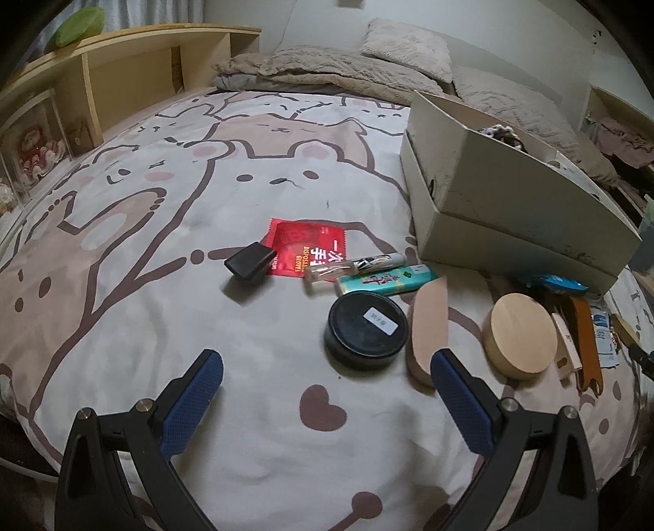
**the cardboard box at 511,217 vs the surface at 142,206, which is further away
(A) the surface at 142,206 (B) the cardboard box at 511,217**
A

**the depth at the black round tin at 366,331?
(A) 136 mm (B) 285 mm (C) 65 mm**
A

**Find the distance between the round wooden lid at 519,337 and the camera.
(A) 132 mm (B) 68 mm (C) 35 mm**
A

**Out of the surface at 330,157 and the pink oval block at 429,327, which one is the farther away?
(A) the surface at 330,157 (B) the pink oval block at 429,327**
A

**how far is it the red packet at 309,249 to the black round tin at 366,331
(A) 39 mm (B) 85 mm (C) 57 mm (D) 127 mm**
B

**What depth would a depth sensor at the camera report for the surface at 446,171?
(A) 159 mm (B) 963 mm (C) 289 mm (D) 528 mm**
A

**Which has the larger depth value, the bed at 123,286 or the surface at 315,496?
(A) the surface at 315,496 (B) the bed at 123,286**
B

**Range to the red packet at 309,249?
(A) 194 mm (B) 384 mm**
A

